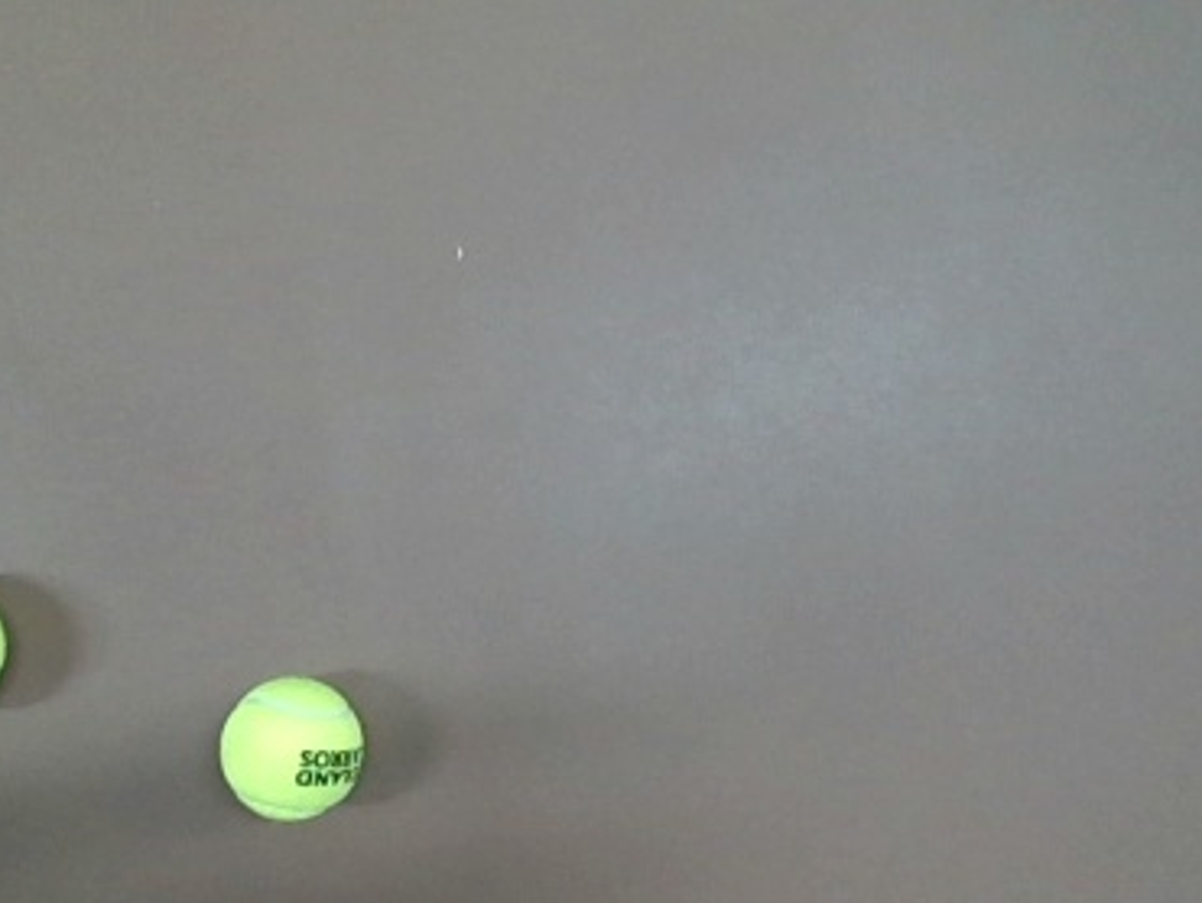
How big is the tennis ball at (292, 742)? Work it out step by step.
True size ≈ 6.8 cm
Opposite edges: (292, 677), (292, 820)
Size in pixels = 820 - 677 = 143 px
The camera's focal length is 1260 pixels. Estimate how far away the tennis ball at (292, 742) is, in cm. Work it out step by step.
Distance from the camera = focal length × true size / size in pixels = 1260 × 6.8 / 143 = 59.9 cm
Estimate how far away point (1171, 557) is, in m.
0.634
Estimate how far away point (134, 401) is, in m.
0.632
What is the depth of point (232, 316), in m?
0.628
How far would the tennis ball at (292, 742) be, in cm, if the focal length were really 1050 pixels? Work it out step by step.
Distance from the camera = focal length × true size / size in pixels = 1050 × 6.8 / 143 = 49.9 cm
